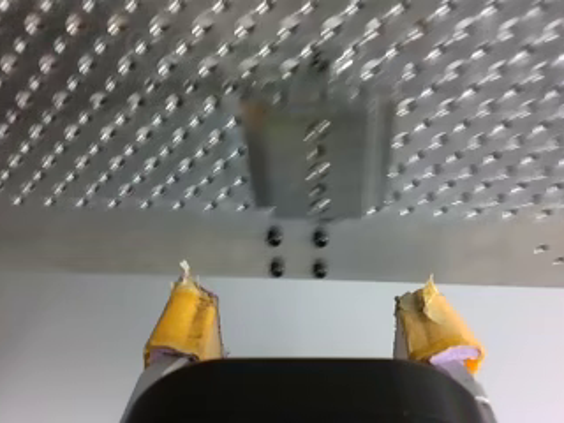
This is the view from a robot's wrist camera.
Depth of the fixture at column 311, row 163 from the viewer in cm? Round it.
30 centimetres
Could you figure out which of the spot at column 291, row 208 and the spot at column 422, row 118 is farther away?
The spot at column 291, row 208
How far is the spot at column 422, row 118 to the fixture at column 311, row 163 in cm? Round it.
7 centimetres
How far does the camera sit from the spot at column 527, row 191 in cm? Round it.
30 centimetres
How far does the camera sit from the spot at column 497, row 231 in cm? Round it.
33 centimetres
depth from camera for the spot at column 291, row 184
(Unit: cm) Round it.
31 centimetres
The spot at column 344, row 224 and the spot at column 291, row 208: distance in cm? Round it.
4 centimetres
